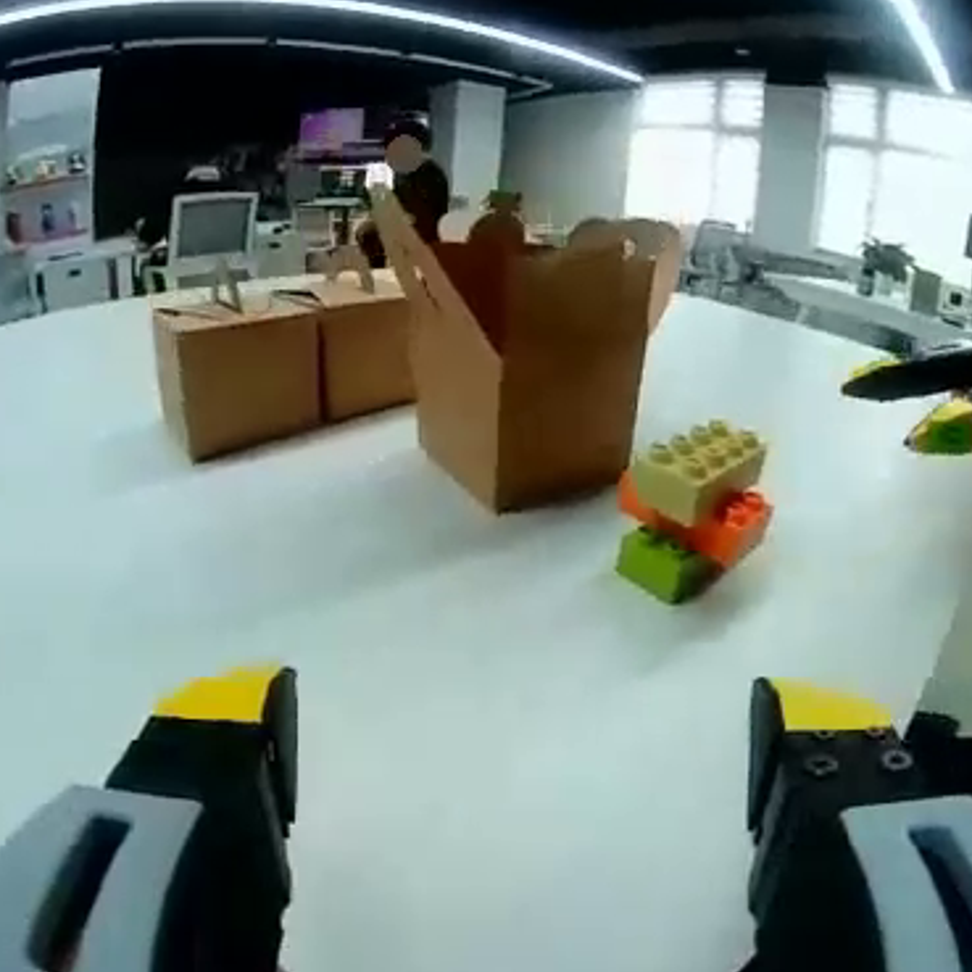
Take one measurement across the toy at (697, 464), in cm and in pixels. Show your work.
True size ≈ 3.3 cm
Endpoints: (676, 435), (722, 500)
Size in pixels = √((722 - 676)² + (500 - 435)²) = 80 px
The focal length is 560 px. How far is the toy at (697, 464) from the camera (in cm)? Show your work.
Distance = focal length · true size / size in pixels = 560 · 3.3 / 80 = 23.1 cm
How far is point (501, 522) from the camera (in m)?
0.277
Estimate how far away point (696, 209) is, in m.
4.867
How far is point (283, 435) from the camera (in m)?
0.350
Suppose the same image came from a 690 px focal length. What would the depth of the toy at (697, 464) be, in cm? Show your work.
Distance = focal length · true size / size in pixels = 690 · 3.3 / 80 = 28.5 cm
